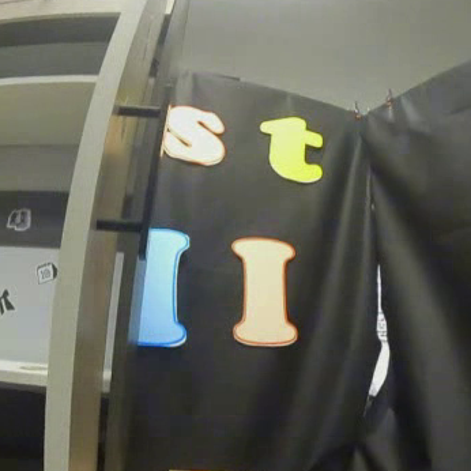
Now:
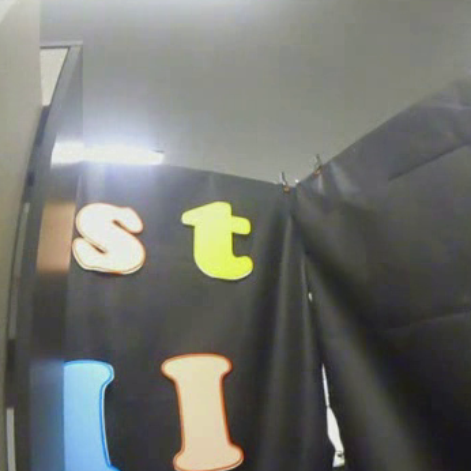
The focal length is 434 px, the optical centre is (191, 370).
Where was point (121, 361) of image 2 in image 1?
[197, 234]
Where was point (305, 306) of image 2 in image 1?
[367, 214]
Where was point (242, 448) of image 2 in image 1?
[298, 328]
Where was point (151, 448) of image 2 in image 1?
[215, 314]
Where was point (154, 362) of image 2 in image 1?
[226, 240]
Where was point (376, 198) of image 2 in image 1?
[438, 127]
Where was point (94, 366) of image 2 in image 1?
[173, 235]
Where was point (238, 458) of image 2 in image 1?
[293, 336]
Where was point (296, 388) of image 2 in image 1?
[352, 283]
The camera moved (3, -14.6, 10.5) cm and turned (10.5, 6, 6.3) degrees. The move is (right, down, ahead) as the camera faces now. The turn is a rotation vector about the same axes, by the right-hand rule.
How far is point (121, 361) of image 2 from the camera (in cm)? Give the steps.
Match in image 1: (197, 234)
Lens distortion: too large to triangulate
Depth ≈ 91.7 cm
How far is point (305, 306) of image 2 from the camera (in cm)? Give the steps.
Match in image 1: (367, 214)
Lens distortion: too large to triangulate
Depth ≈ 108.4 cm
